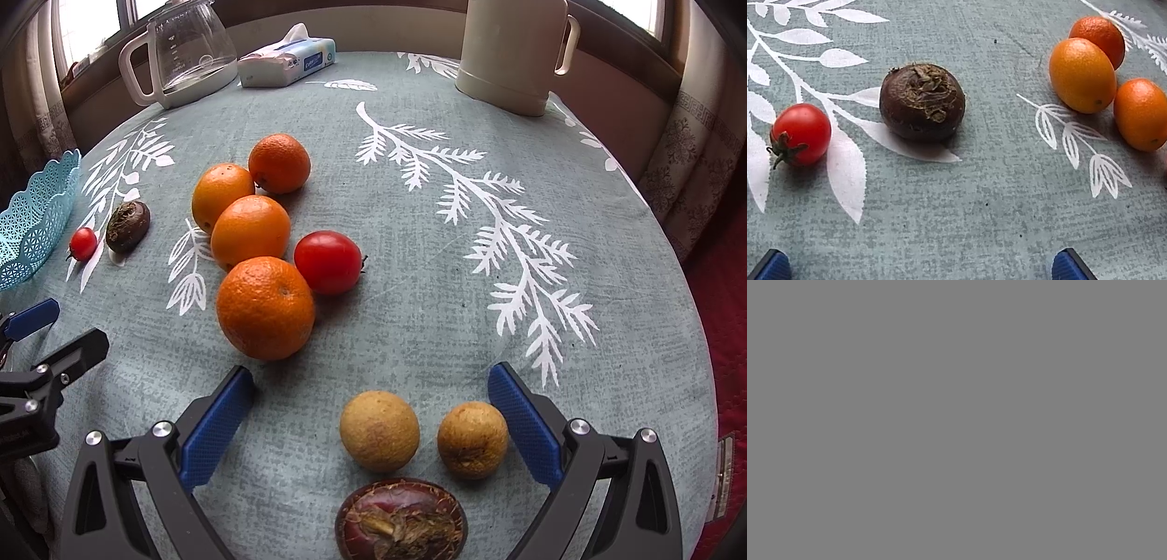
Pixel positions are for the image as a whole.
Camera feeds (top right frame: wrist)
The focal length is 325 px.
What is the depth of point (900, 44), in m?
0.191
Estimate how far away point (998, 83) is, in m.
0.174
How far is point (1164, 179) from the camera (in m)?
0.141
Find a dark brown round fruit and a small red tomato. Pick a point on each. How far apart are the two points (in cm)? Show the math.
Dark brown round fruit: pixel (922, 101), depth ≈ 13.7 cm
Small red tomato: pixel (800, 134), depth ≈ 12.3 cm
Gap in the image plane ≈ 5.1 cm
Depth gap = 13.7 - 12.3 = 1.4 cm
Straight-line distance = sqrt(gap in the image plane^2 + depth gap^2) = sqrt(5.1^2 + 1.4^2) = 5.3 cm
